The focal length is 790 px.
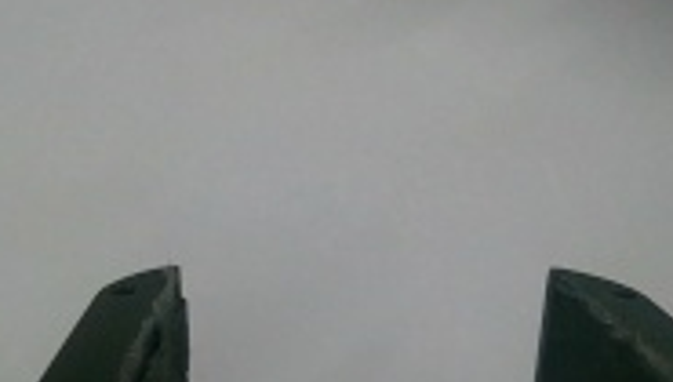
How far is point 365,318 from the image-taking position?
0.694 feet

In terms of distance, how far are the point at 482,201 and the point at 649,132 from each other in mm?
80

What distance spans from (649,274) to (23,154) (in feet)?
0.627

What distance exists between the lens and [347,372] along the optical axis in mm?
199

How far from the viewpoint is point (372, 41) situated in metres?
0.301

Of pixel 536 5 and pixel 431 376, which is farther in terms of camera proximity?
pixel 536 5

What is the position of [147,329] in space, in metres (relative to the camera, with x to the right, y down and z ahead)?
(-0.022, 0.016, 0.087)

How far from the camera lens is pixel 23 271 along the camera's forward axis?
20.3 centimetres

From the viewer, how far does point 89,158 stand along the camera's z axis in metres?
0.235

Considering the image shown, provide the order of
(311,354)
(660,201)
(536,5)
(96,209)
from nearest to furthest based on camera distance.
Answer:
(311,354) → (96,209) → (660,201) → (536,5)

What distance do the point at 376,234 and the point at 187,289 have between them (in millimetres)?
59

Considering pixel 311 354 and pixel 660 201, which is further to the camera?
pixel 660 201

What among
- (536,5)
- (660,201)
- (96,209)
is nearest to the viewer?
(96,209)

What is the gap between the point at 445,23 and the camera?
1.037ft

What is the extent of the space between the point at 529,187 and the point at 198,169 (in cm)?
10.6

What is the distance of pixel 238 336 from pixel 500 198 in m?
0.099

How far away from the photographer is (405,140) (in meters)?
0.265

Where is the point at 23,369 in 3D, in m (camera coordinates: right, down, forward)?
(-0.076, 0.043, 0.183)

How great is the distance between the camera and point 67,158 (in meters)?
0.234

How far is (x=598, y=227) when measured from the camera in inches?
9.93

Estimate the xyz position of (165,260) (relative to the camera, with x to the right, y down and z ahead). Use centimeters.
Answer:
(-4.7, 1.9, 21.4)

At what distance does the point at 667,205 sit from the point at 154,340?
219mm
